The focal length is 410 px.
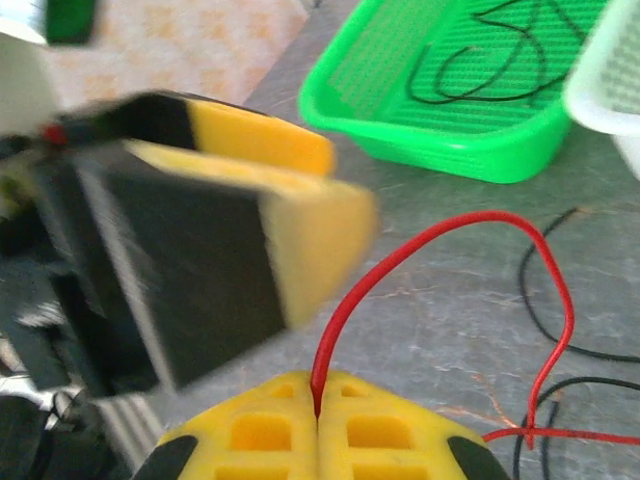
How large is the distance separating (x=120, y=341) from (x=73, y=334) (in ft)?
0.038

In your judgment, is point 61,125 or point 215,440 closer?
point 215,440

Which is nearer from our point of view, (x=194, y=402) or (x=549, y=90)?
(x=549, y=90)

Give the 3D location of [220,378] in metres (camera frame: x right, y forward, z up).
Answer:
(-0.101, 0.412, -0.141)

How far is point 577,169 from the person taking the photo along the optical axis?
12.98 inches

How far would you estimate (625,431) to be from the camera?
0.774 ft

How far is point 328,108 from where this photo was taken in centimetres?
42.4

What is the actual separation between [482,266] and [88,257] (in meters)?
0.305

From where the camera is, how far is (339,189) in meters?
0.102

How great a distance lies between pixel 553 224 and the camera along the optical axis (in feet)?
1.038

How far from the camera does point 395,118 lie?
18.22 inches

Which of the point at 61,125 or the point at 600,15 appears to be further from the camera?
the point at 600,15

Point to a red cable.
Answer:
[488, 213]

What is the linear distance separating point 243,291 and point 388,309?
27.9cm

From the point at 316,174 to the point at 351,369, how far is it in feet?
0.712

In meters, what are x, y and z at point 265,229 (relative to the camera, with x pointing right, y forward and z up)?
(-0.012, 0.087, 0.002)

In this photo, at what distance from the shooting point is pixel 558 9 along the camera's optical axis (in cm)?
41.8

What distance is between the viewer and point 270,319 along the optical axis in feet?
0.316
